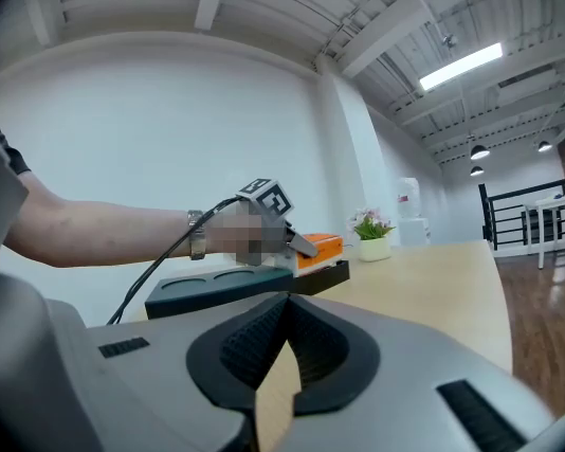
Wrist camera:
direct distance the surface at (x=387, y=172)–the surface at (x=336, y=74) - 1.384 metres
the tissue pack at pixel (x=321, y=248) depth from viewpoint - 0.342 metres
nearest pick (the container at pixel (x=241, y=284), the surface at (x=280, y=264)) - The container at pixel (x=241, y=284)
